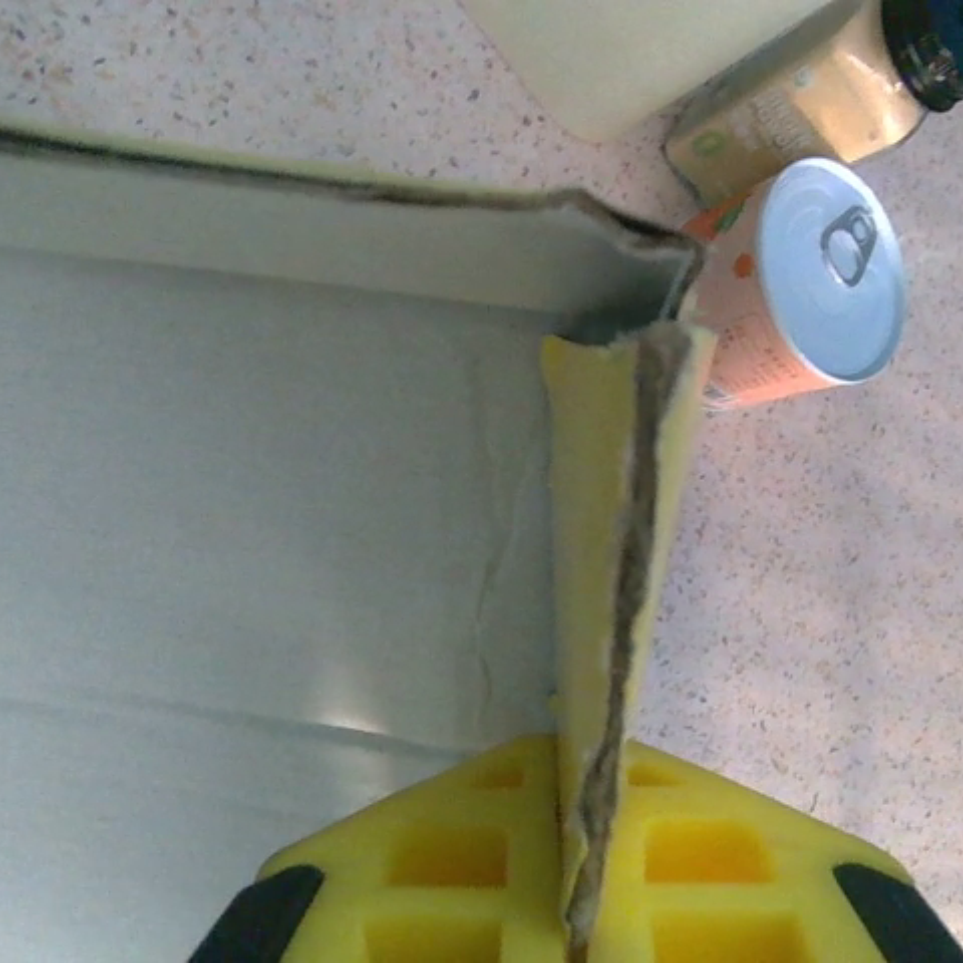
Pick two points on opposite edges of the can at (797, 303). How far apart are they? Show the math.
True size ≈ 6.9 cm
Edge pixels: (773, 178), (815, 391)
Apparent size = √((815 − 773)² + (391 − 178)²) = 217 px
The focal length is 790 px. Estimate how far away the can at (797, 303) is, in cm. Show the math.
Distance from the camera = focal length × true size ÷ apparent size = 790 × 6.9 ÷ 217 = 25.1 cm
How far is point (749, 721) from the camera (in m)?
0.31
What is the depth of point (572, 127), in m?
0.27
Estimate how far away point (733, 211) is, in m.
0.26
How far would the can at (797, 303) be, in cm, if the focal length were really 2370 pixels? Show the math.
Distance from the camera = focal length × true size ÷ apparent size = 2370 × 6.9 ÷ 217 = 75.4 cm
